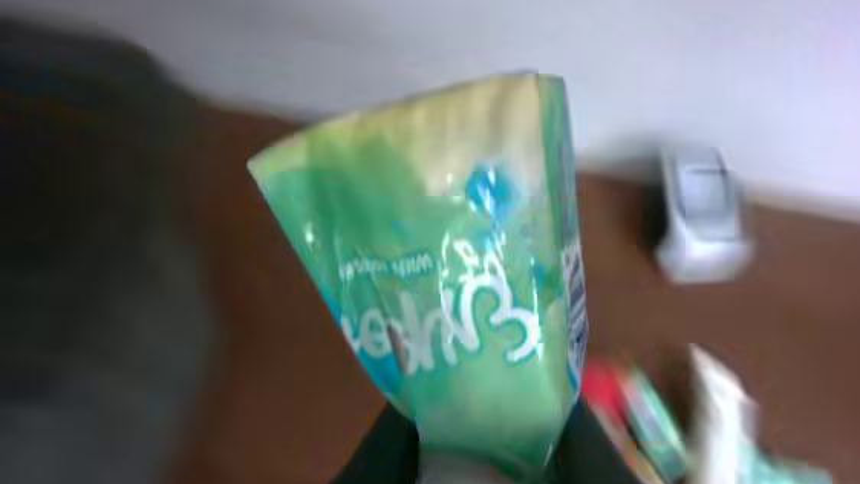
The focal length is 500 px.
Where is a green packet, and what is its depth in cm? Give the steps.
Pixel: (420, 189)
Endpoints: (399, 102), (494, 465)
Size in the image = √((494 − 399)² + (465 − 102)²) = 375 px
Real size ≈ 5.8 cm
Depth = focal length × real size ÷ size in the image = 500 × 5.8 ÷ 375 = 7.7 cm
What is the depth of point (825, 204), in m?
0.692
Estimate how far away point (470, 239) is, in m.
0.072
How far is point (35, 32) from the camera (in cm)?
52.2
